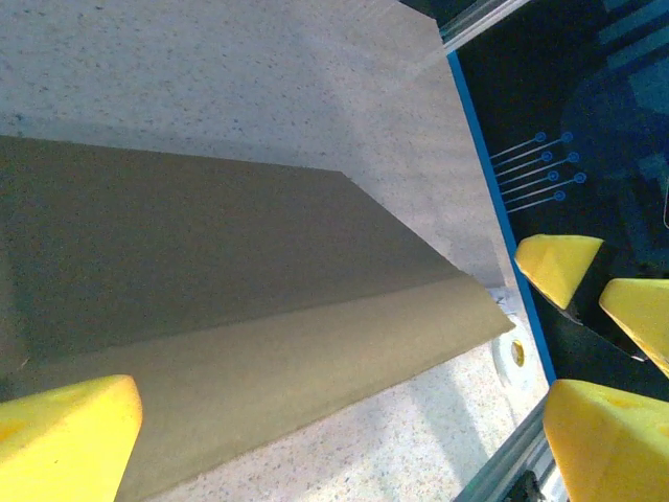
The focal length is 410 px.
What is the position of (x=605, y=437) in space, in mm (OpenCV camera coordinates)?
(49, 34, 72)

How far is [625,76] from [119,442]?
0.801 m

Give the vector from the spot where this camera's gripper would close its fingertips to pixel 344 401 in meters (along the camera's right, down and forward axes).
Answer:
(0.003, 0.027, 0.073)

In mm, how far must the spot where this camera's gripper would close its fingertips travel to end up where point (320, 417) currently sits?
69

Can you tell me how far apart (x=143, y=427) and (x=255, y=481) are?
23.0cm

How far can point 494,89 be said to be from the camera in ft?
2.509

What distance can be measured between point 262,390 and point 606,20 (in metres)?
0.785

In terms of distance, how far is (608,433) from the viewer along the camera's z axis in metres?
0.071

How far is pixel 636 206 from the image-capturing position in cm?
63.7

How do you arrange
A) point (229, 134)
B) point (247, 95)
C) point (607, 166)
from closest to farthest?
point (229, 134) → point (247, 95) → point (607, 166)

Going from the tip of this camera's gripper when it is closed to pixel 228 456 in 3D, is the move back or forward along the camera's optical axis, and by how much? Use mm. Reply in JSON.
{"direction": "forward", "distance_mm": 35}

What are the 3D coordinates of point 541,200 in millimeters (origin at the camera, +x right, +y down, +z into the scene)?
(374, -90, 729)

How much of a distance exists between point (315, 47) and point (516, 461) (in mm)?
622

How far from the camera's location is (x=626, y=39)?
622 mm

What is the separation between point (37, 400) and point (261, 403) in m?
0.080

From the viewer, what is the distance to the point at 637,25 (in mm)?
612

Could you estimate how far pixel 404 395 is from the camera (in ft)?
1.471

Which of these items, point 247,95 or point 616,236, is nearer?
point 247,95

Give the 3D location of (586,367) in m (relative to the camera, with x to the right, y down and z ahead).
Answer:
(0.443, 0.205, 0.707)

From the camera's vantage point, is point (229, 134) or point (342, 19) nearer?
point (229, 134)

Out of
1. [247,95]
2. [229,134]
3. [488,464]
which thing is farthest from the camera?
[488,464]

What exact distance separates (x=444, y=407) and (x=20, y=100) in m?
0.502

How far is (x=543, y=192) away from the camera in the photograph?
2.389ft

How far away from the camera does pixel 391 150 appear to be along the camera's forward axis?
1.810ft

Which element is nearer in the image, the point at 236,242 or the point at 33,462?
the point at 33,462

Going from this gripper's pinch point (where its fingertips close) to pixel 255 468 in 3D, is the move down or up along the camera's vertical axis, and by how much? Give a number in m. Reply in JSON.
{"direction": "down", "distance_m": 0.136}

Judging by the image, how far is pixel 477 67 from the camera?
2.564ft
